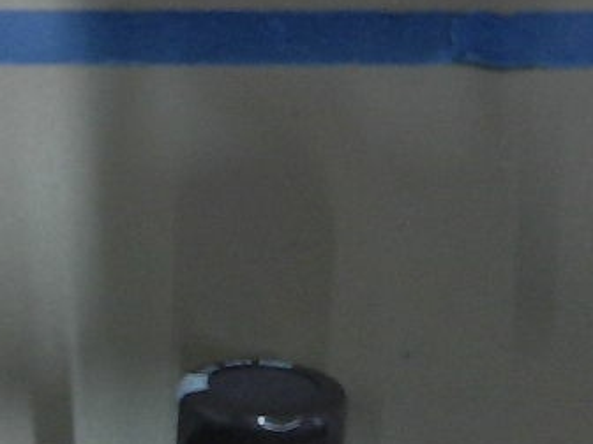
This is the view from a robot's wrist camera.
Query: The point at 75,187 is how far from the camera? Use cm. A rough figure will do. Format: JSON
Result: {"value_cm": 15}
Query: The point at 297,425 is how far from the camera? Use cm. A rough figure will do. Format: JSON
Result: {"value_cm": 13}
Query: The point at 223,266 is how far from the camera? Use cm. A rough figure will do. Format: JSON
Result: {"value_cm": 16}
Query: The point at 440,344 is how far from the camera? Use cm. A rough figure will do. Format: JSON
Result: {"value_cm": 16}
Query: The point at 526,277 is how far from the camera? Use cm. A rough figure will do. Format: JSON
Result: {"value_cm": 16}
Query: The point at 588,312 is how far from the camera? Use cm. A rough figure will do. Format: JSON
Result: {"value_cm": 16}
